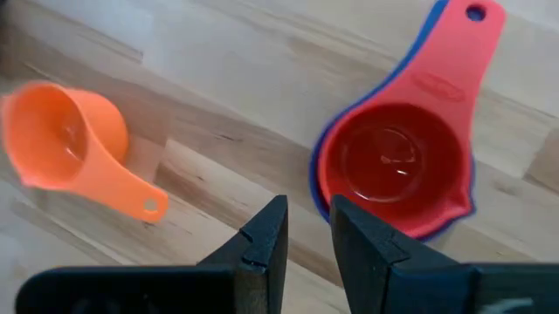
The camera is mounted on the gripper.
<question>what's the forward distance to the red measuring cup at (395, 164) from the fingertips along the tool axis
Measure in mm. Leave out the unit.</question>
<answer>82</answer>
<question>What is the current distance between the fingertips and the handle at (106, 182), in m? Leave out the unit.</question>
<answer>0.170</answer>
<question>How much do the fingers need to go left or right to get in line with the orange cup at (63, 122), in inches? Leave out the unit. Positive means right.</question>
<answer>-8.0</answer>
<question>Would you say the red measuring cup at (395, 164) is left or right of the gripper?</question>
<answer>right</answer>
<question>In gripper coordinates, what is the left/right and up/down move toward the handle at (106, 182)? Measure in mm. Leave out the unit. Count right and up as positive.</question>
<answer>[-141, -33]</answer>
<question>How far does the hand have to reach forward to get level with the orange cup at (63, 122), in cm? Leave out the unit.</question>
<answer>14.3</answer>
